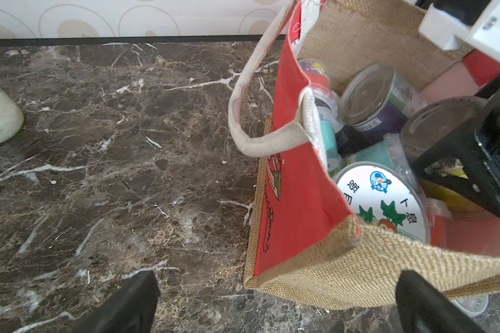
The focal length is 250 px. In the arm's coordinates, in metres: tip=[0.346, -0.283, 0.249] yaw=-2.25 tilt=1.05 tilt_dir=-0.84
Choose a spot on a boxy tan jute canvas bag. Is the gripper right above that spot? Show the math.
Boxy tan jute canvas bag: pixel (358, 43)
Where the gripper would land: (220, 302)
Offset right in the image: about 0.115 m
Offset up in the image: about 0.243 m
Image right, in the arm's axes = (cos(yaw), sin(yaw)) = (cos(-2.25), sin(-2.25)) = (-0.628, -0.778)
Image up, in the arm's axes = (-sin(yaw), cos(yaw)) = (0.778, -0.628)
Move = offset right * image right + offset up * image up = 0.115 * (-0.628, -0.778) + 0.243 * (0.778, -0.628) = (0.117, -0.242) m
Goal = tip + move = (0.346, -0.283) + (0.117, -0.242) = (0.463, -0.525) m
Distance to move = sqrt(0.117^2 + (-0.242)^2) = 0.269 m
Lined up (within 0.02 m)? 0.269 >= 0.02, so no
